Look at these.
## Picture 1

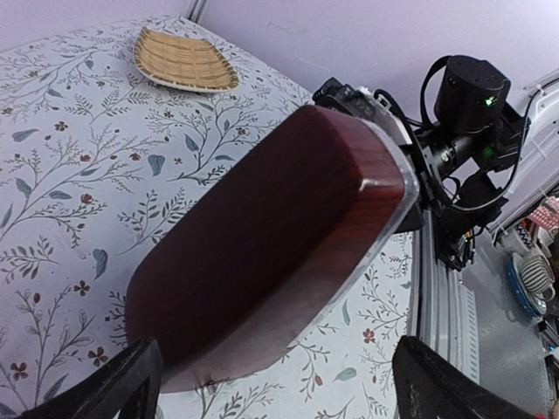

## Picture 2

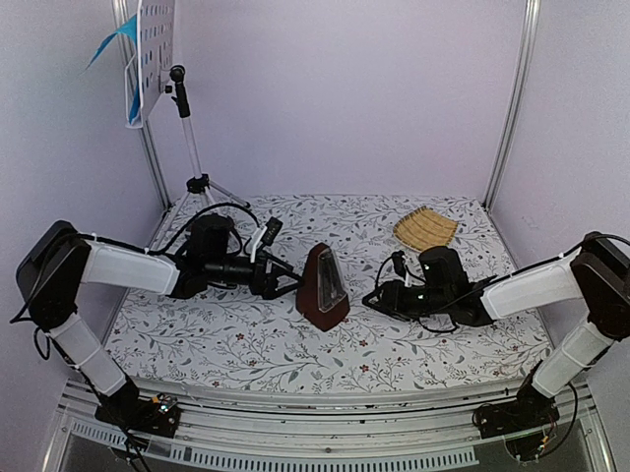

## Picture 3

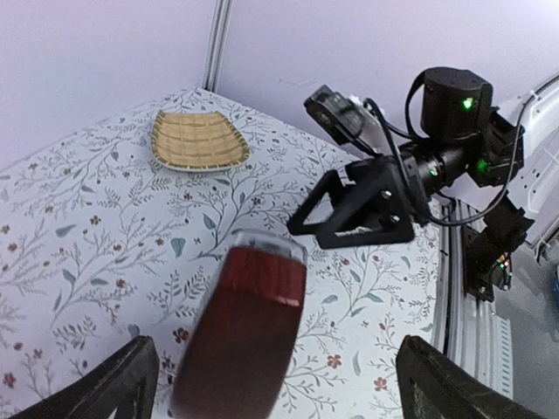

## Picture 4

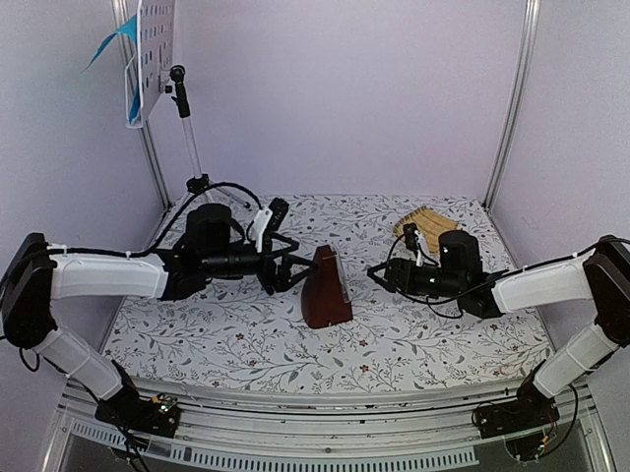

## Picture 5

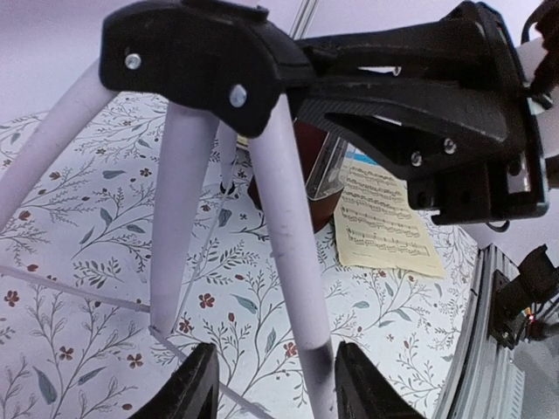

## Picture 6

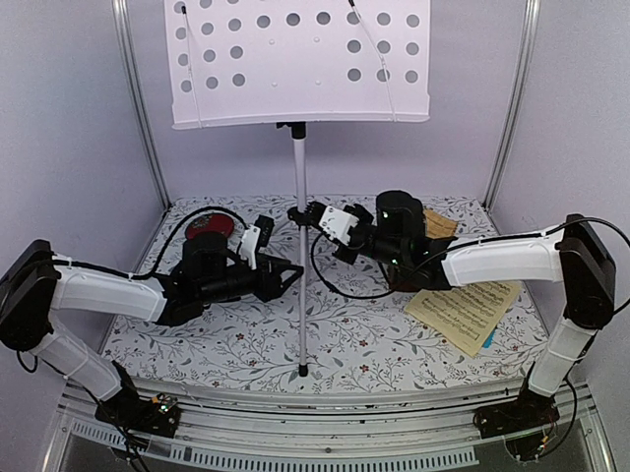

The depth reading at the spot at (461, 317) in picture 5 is 38.1cm.
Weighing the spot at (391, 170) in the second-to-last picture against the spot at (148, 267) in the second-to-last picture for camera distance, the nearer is the spot at (391, 170) in the second-to-last picture.
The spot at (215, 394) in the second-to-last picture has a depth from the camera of 8.7cm.
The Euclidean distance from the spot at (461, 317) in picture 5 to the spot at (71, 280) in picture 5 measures 51.9cm.
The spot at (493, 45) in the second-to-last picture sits 8.6cm from the camera.
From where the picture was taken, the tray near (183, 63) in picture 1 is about 45.2cm away.
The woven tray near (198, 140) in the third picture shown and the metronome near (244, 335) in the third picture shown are 46.9cm apart.
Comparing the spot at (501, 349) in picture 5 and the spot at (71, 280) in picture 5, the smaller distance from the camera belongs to the spot at (71, 280) in picture 5.
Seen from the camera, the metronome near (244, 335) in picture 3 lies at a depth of 12.7cm.
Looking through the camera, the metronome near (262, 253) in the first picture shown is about 9.5cm away.
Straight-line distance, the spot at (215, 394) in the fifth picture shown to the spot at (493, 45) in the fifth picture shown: 16.9cm.
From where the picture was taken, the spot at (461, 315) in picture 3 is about 38.2cm away.
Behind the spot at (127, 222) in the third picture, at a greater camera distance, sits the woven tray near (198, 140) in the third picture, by 17.0cm.
